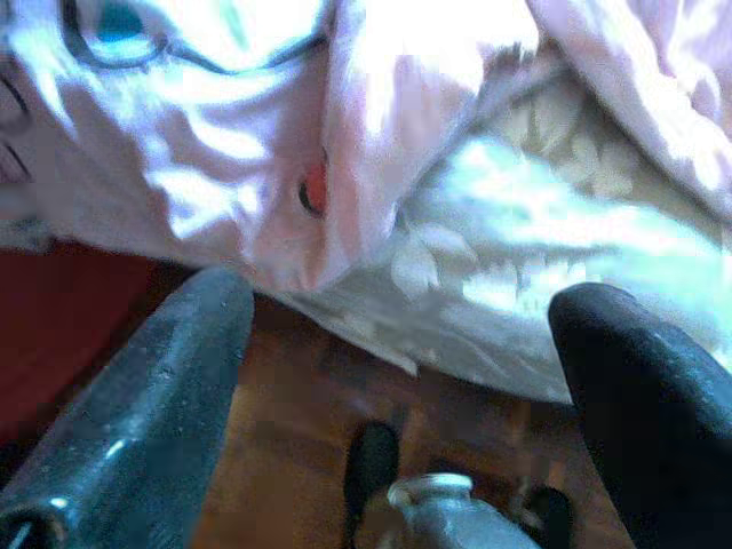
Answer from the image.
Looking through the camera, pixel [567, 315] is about 10cm away.
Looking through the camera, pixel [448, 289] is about 30cm away.
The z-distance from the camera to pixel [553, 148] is 27cm.
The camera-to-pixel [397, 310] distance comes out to 34cm.
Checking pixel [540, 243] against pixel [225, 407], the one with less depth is pixel [225, 407].
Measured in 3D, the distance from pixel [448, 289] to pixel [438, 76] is 15cm.
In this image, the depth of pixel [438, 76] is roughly 19cm.
